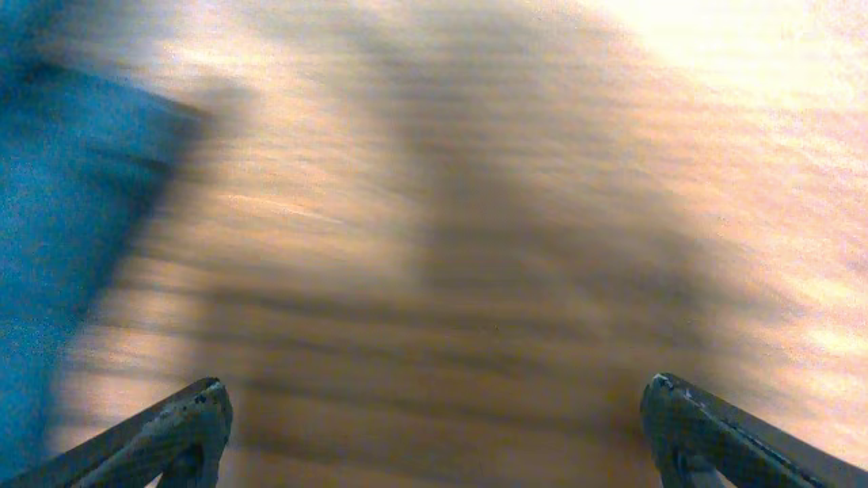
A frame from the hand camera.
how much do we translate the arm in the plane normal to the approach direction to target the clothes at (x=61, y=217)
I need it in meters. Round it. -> 0.10 left; 0.03 up
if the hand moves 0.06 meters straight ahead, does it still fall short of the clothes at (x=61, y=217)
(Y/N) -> N
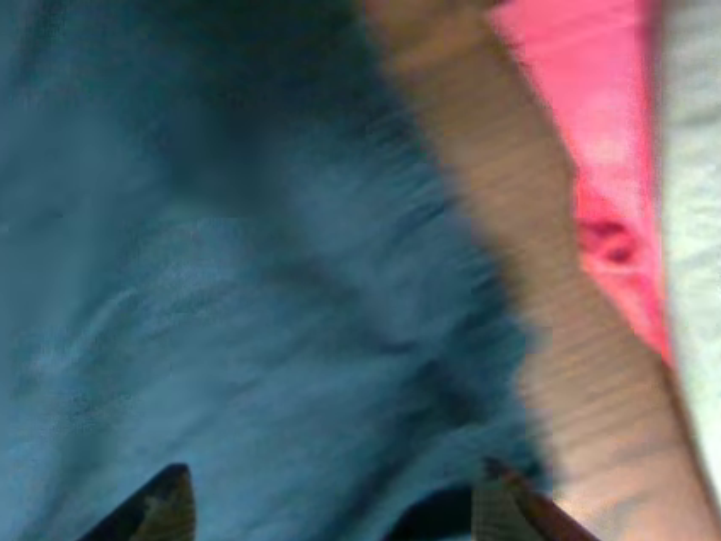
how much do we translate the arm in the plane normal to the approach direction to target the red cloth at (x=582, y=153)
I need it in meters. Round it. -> 0.08 right; 0.04 up
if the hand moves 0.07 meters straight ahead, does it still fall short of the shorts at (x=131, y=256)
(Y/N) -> Y
